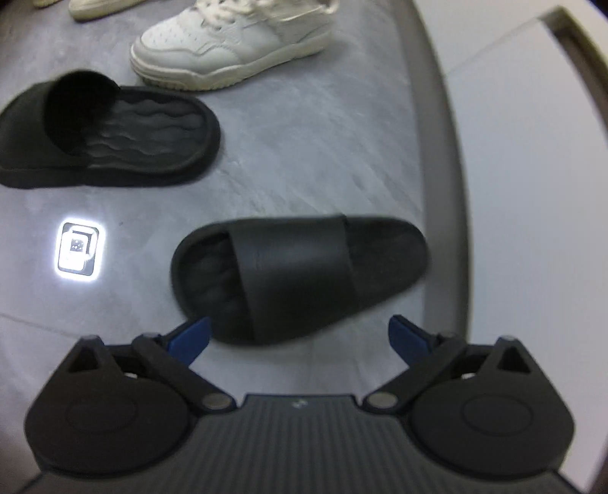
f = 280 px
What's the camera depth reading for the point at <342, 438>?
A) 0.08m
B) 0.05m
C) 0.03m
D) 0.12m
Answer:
B
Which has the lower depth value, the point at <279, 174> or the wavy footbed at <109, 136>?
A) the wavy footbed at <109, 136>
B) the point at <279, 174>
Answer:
A
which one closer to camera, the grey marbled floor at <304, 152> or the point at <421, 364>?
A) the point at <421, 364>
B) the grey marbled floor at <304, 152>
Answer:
A
